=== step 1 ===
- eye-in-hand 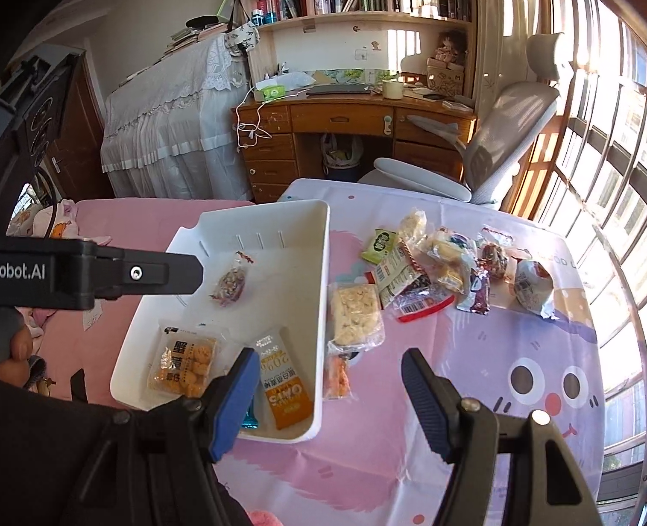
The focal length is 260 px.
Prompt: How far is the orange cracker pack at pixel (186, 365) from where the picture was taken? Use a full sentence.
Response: The depth of the orange cracker pack at pixel (186, 365) is 26.2 cm.

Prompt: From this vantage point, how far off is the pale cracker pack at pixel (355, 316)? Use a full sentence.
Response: From the look of it, the pale cracker pack at pixel (355, 316) is 30.9 cm from the camera.

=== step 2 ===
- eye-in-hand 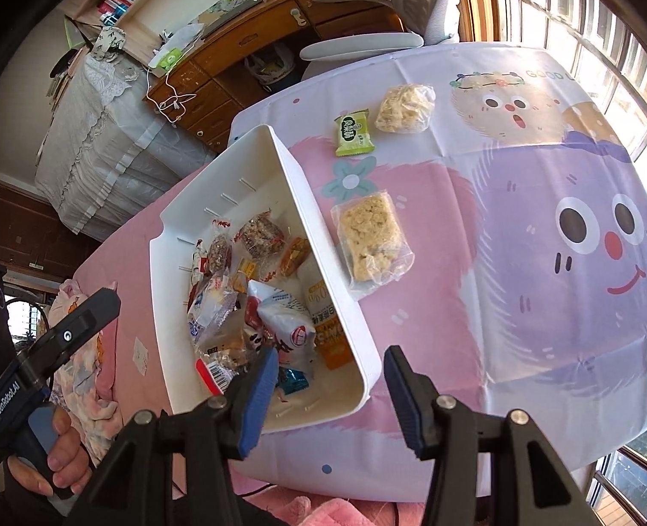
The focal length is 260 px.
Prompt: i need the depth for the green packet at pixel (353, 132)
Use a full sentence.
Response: The green packet at pixel (353, 132) appears at a camera distance of 30.8 cm.

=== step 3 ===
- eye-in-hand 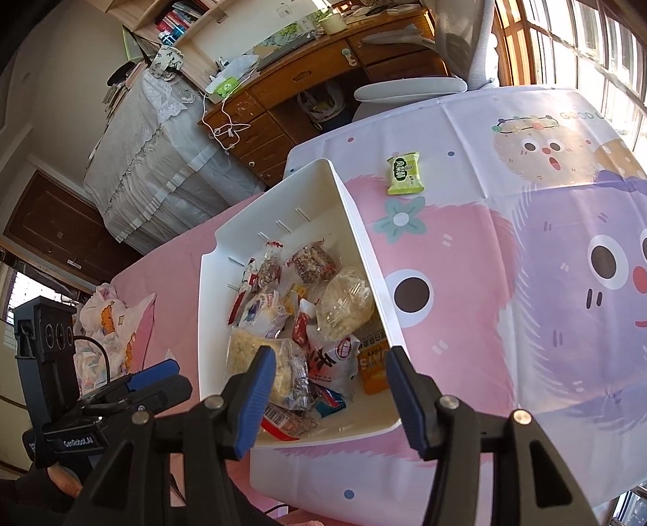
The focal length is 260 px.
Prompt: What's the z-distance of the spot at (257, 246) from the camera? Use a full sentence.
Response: Seen from the camera, the spot at (257, 246) lies at a depth of 43.8 cm.

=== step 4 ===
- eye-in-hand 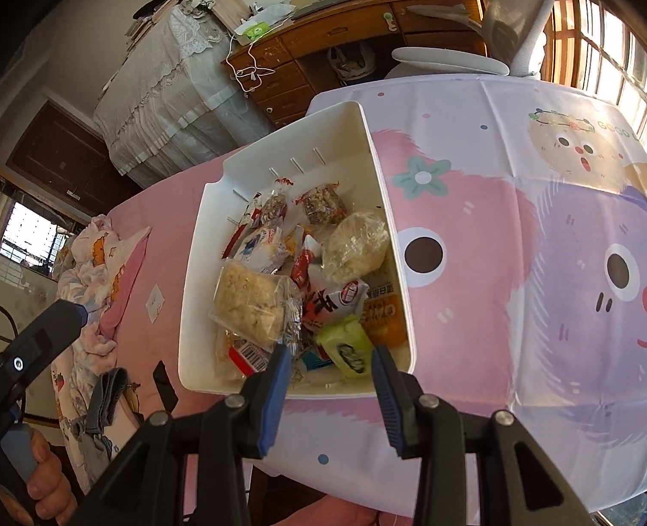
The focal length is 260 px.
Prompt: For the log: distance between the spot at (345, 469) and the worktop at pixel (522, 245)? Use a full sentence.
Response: The segment joining the spot at (345, 469) and the worktop at pixel (522, 245) has a length of 29.7 cm.

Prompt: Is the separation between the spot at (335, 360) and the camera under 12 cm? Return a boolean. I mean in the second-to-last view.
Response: False

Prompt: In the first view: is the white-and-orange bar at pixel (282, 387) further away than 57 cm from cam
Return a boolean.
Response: False

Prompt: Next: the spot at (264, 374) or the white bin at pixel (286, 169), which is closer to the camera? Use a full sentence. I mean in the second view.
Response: In the depth comparison of the spot at (264, 374) and the white bin at pixel (286, 169), the closer one is the spot at (264, 374).

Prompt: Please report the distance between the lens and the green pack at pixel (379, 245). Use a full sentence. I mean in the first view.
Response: The scene depth at the green pack at pixel (379, 245) is 40.6 cm.

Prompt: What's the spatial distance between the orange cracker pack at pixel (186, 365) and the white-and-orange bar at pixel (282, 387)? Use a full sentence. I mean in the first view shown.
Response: A straight line from the orange cracker pack at pixel (186, 365) to the white-and-orange bar at pixel (282, 387) would be 11.9 cm long.

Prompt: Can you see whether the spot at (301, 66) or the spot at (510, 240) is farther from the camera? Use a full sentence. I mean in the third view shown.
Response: Of the spot at (301, 66) and the spot at (510, 240), the more distant from the viewpoint is the spot at (301, 66).

